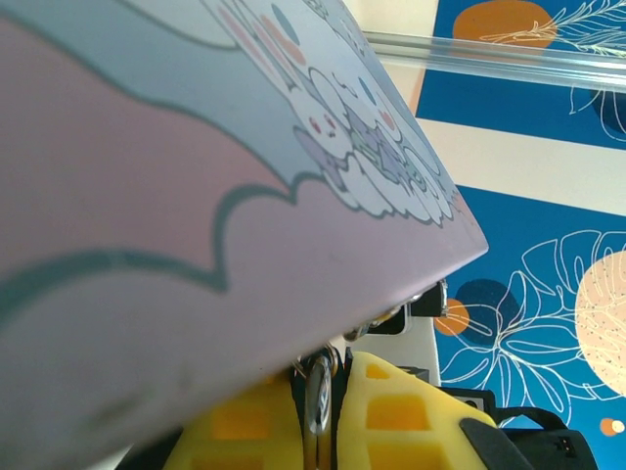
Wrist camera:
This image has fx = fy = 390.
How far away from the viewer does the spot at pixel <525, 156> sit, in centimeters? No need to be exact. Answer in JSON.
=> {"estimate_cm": 67}
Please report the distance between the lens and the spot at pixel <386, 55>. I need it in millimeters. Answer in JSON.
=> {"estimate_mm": 725}
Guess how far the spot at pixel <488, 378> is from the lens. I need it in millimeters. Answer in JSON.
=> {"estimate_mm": 632}
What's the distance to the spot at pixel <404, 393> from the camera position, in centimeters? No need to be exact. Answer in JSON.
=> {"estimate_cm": 7}
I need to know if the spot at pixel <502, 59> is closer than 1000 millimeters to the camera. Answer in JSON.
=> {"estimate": true}
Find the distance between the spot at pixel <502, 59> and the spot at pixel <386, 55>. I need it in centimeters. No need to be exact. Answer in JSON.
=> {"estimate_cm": 20}
